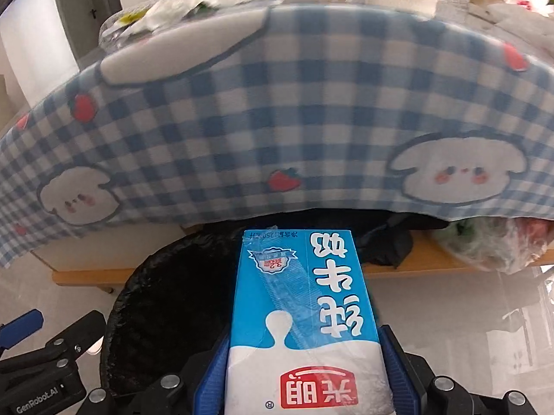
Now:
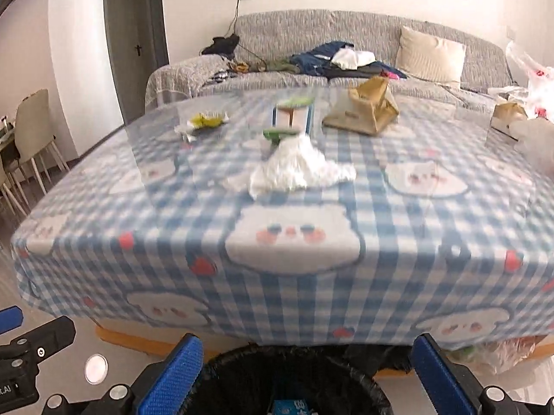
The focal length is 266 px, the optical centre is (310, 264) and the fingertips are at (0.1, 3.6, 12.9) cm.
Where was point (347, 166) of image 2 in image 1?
out of view
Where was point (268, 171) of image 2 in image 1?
[167, 0]
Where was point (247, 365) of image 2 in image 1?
[183, 265]
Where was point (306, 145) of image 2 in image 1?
out of view
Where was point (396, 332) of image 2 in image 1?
[366, 177]
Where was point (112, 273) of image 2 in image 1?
[20, 171]
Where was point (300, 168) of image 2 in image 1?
out of view
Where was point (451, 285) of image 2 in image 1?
[429, 74]
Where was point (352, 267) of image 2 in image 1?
[258, 40]
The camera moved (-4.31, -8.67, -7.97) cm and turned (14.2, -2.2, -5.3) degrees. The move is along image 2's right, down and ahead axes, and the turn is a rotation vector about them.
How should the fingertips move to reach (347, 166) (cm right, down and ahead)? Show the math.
Match in image 1: out of view, so can't triangulate
Estimated depth ~ 24.7 cm
Right of the camera ~ 3.7 cm
Down from the camera ~ -9.6 cm
From the fingertips = (right, down, depth) - fingertips = (3.7, -9.6, 24.7) - (0.1, 3.6, 12.9) = (3.6, -13.2, 11.8) cm
Between the fingers? no
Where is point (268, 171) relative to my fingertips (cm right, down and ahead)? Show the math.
Match in image 1: (167, 0)
Lens distortion: too large to triangulate
Estimated depth ~ 22.1 cm
Right of the camera ~ -3.7 cm
Down from the camera ~ -8.1 cm
From the fingertips = (right, down, depth) - fingertips = (-3.7, -8.1, 22.1) - (0.1, 3.6, 12.9) = (-3.8, -11.7, 9.2) cm
Between the fingers? no
